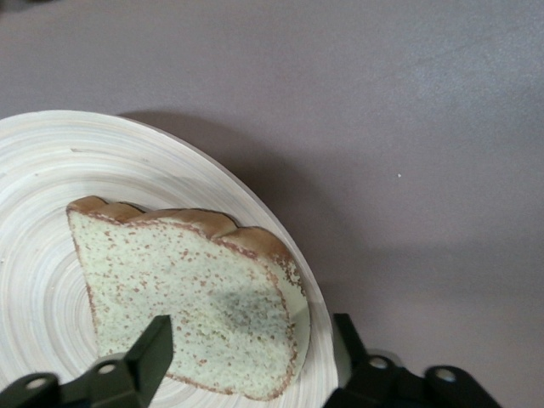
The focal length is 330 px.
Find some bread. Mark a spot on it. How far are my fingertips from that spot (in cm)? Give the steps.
Where the fingertips would meet: at (252, 325), depth ≈ 16.4 cm
Bread: at (188, 280), depth ≈ 15.6 cm
Forward = object depth - fingertip depth = 15.6 - 16.4 = -0.8 cm
Right of the fingertips ≈ -3.0 cm
Down from the fingertips ≈ -2.4 cm
Total distance = sqrt(forward^2 + right^2 + down^2) = sqrt((-0.8)^2 + (-3.0)^2 + (-2.4)^2) = 3.9 cm
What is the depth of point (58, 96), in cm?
21.5
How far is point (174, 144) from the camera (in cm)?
14.8
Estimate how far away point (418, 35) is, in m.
0.17
